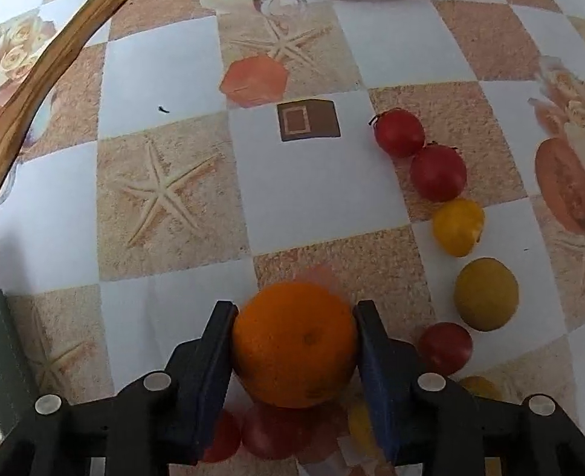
Question: Depth check: which is nearer the camera, point (234, 413) or point (508, 41)?
[a] point (508, 41) [b] point (234, 413)
Answer: [b] point (234, 413)

Question: Estimate the distance that separates point (131, 121) and point (455, 193).
[a] 5.6 in [b] 10.3 in [c] 3.1 in [d] 1.7 in
Answer: [a] 5.6 in

Question: Between point (10, 238) and point (234, 413), what's the distance?
[a] 10.2 in [b] 20.8 in [c] 5.0 in
Answer: [c] 5.0 in

Question: Need the camera-distance difference: point (577, 25) minus point (131, 121).
[a] 2.5 in [b] 1.3 in [c] 0.7 in
Answer: [b] 1.3 in

Question: If I'm looking through this camera, how far away is point (10, 238)?
[a] 5.4 in [b] 9.6 in [c] 1.7 in [d] 3.1 in
Answer: [a] 5.4 in

Question: what is distance of point (258, 425) to the camera
[a] 4.3 in [b] 1.7 in [c] 2.7 in
Answer: [a] 4.3 in

